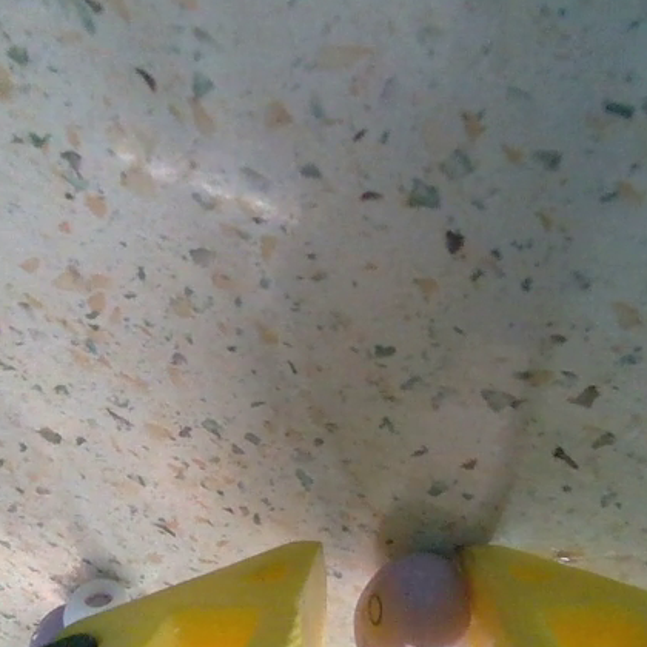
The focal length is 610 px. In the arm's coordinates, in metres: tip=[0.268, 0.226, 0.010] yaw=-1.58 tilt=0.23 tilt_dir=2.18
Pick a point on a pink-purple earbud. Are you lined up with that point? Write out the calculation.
Pink-purple earbud: pixel (408, 610)
Where the gripper would land: (396, 570)
Offset right in the image ≈ 0.004 m
Offset up in the image ≈ 0.004 m
Image right, in the arm's axes = (cos(yaw), sin(yaw)) = (cos(-1.58), sin(-1.58)) = (-0.009, -1.000)
Image up, in the arm's axes = (-sin(yaw), cos(yaw)) = (1.000, -0.009)
Move = offset right × image right + offset up × image up = 0.004 × (-0.009, -1.000) + 0.004 × (1.000, -0.009) = (0.004, -0.004) m
Target = tip + move = (0.268, 0.226) + (0.004, -0.004) = (0.272, 0.222) m
Length of the move = √(0.004² + (-0.004)²) = 0.006 m
Lined up (within 0.02 m)? 0.006 < 0.02, so yes
